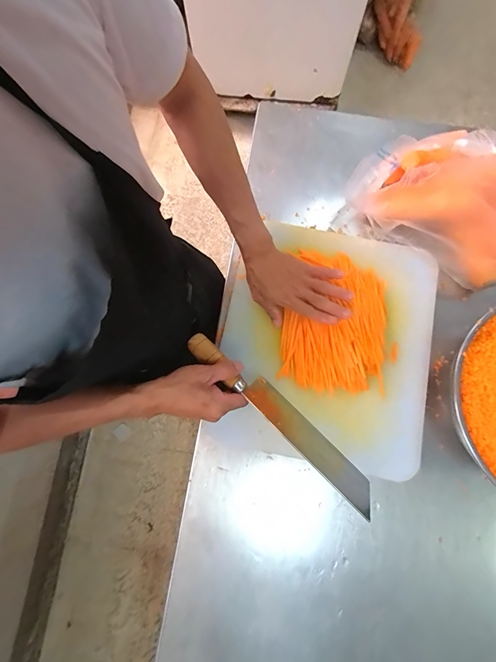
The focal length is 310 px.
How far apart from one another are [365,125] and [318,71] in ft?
3.363

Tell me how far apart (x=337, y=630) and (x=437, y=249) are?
2.060 feet

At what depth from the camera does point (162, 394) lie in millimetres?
384

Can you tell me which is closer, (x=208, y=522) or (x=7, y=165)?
(x=7, y=165)

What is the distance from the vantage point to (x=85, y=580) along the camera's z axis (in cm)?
132.1

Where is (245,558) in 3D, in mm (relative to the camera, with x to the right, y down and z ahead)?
(-4, 356, 486)

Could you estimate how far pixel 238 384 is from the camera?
43.3cm

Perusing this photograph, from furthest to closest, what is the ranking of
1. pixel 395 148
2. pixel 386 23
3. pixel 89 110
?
pixel 386 23 > pixel 395 148 > pixel 89 110

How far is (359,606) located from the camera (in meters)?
0.480

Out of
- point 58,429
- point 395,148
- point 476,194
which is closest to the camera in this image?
point 58,429

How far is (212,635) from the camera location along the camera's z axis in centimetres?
47.1

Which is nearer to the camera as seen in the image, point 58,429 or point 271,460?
point 58,429

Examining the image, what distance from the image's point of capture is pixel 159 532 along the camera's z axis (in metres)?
1.324

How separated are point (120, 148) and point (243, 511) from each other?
0.515m

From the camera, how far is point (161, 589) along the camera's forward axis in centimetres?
129.5

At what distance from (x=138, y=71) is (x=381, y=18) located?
2261 mm

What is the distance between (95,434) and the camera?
138.1 centimetres

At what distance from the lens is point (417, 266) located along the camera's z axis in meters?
0.544

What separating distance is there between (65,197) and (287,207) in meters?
0.463

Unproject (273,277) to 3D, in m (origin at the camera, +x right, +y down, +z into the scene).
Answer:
(0.041, -0.084, 0.487)

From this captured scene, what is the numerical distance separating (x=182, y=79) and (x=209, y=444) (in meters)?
0.519

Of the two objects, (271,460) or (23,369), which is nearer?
(23,369)

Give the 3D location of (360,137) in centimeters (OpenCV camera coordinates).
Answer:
(22.9, -39.3, 63.3)
